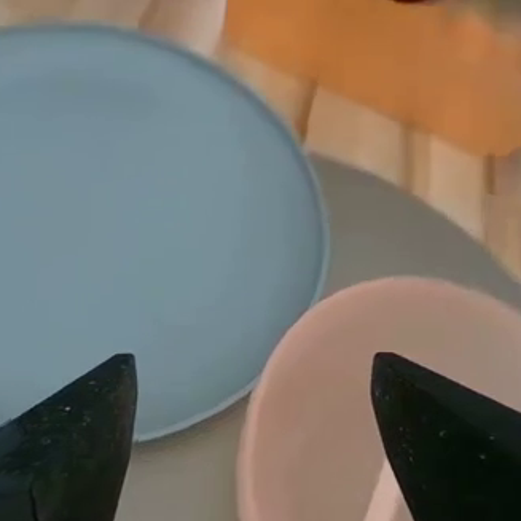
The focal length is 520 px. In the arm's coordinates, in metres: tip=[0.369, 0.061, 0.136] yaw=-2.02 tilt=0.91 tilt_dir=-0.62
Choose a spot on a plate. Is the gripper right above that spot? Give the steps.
Plate: at (61, 209)
Spot straight below the gripper: (165, 483)
Error right in the image ≈ -0.064 m
Error up in the image ≈ 0.137 m
Image right, in the arm's axes = (cos(yaw), sin(yaw)) = (cos(-2.02), sin(-2.02)) = (-0.434, -0.901)
Image up, in the arm's axes = (-sin(yaw), cos(yaw)) = (0.901, -0.434)
Move = error right × image right + error up × image up = -0.064 × (-0.434, -0.901) + 0.137 × (0.901, -0.434) = (0.151, -0.002) m
New position = tip + move = (0.369, 0.061) + (0.151, -0.002) = (0.520, 0.059) m
Distance to move = √(0.151² + (-0.002)²) = 0.151 m
Lined up (within 0.02 m)? 0.151 ≥ 0.02, so no
